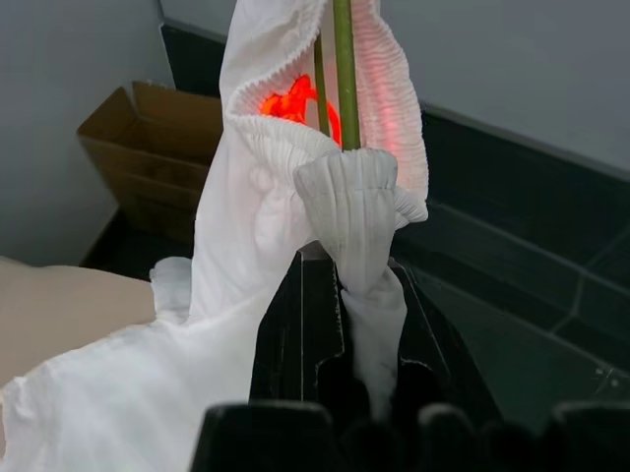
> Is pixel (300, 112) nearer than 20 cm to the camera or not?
Yes
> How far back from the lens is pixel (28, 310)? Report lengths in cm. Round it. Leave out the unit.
34
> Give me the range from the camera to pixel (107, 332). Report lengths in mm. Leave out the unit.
326
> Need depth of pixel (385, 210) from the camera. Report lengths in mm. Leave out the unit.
69
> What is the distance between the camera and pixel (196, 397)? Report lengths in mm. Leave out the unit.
294
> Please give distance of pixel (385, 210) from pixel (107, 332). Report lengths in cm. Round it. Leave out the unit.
33
